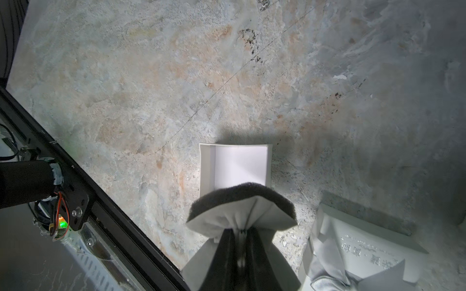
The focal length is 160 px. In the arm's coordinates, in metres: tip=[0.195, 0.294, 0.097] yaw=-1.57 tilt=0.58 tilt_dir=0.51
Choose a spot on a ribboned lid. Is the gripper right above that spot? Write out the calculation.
Ribboned lid: pixel (366, 249)
Where the gripper would land: (263, 195)
Error right in the picture ≈ 0.086 m
Error up in the picture ≈ -0.027 m
Picture right, in the arm's axes = (cos(yaw), sin(yaw)) = (cos(-1.57), sin(-1.57)) = (0.001, -1.000)
Picture up, in the arm's axes = (-sin(yaw), cos(yaw)) = (1.000, 0.001)
Move = error right * picture right + error up * picture up = 0.086 * (0.001, -1.000) + (-0.027) * (1.000, 0.001) = (-0.027, -0.086) m
Goal = tip + move = (0.195, 0.294) + (-0.027, -0.086) = (0.168, 0.208) m
Length of the move = sqrt((-0.027)^2 + (-0.086)^2) = 0.090 m
Lined up (within 0.02 m)? 0.090 >= 0.02, so no
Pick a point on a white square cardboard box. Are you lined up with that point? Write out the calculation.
White square cardboard box: pixel (239, 165)
Where the gripper would land: (263, 195)
Error right in the picture ≈ -0.028 m
Error up in the picture ≈ 0.030 m
Picture right, in the arm's axes = (cos(yaw), sin(yaw)) = (cos(-1.57), sin(-1.57)) = (0.001, -1.000)
Picture up, in the arm's axes = (-sin(yaw), cos(yaw)) = (1.000, 0.001)
Move = error right * picture right + error up * picture up = -0.028 * (0.001, -1.000) + 0.030 * (1.000, 0.001) = (0.030, 0.028) m
Goal = tip + move = (0.195, 0.294) + (0.030, 0.028) = (0.225, 0.322) m
Length of the move = sqrt(0.030^2 + 0.028^2) = 0.041 m
Lined up (within 0.02 m)? 0.041 >= 0.02, so no
